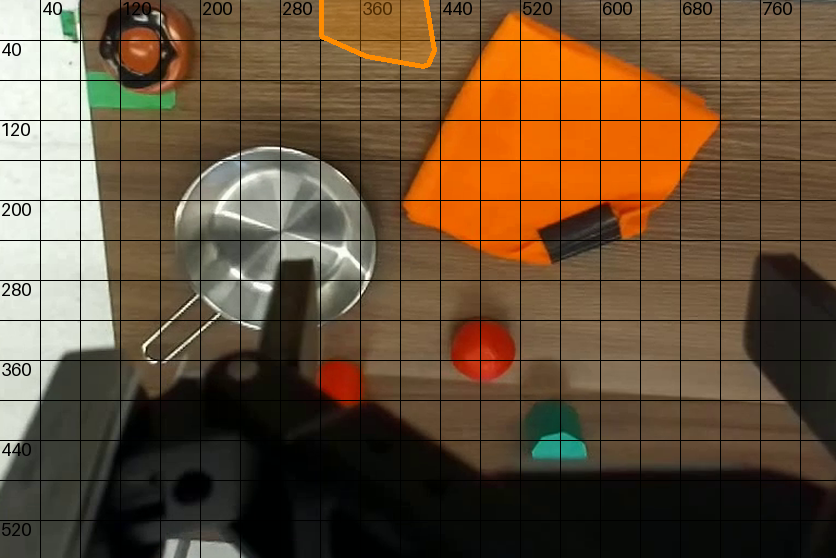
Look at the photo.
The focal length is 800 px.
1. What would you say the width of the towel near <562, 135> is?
0.158 meters
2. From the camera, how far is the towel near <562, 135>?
0.531 meters
